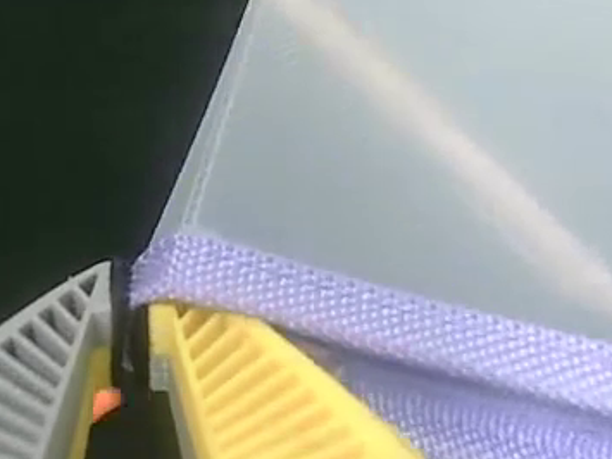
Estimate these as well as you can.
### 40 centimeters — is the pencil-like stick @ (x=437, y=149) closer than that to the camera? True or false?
True.

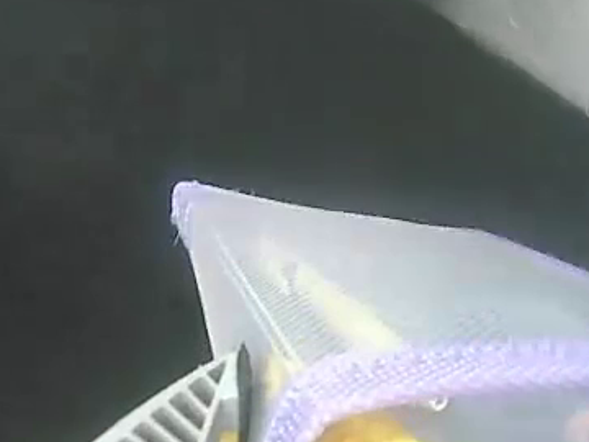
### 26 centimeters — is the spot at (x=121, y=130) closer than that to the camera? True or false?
False.

